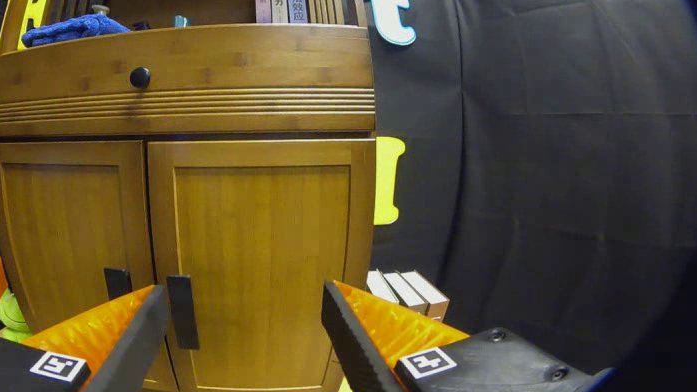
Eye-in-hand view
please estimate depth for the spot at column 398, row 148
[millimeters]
1005
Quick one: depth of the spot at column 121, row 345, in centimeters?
8.1
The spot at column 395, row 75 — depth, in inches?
38.1
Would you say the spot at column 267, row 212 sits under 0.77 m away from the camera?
Yes
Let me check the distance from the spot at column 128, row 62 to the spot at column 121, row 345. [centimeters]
35.8
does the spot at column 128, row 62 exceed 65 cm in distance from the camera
No
